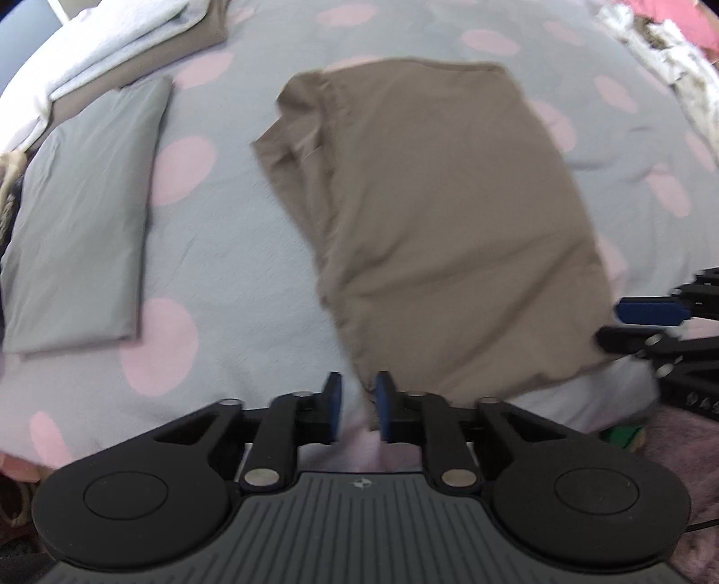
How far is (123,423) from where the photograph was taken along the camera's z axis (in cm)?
19.3

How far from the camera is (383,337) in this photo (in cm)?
19.0

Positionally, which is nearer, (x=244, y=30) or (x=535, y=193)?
(x=535, y=193)

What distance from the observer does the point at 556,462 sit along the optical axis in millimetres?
59

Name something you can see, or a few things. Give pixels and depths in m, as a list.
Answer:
- bed (234, 251): 0.218 m
- brown shirt (431, 215): 0.202 m
- folded grey garment (85, 234): 0.205 m

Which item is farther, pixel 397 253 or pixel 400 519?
pixel 397 253

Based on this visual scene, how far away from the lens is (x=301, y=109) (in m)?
0.209

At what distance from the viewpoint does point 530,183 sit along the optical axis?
21.0 centimetres

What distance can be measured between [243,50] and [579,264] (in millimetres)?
395

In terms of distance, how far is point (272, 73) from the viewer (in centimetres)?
26.7

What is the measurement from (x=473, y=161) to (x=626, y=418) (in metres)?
0.225

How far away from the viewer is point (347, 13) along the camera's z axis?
302 millimetres

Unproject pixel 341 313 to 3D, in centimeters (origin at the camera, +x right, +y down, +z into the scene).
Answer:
(-1.1, 0.6, 19.0)

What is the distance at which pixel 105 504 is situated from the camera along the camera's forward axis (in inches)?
1.66

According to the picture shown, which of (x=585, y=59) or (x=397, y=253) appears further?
(x=585, y=59)

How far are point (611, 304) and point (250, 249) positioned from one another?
0.259 metres

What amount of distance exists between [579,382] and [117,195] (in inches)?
14.66

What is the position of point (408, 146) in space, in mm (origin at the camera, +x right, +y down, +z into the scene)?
(33, -108, 214)
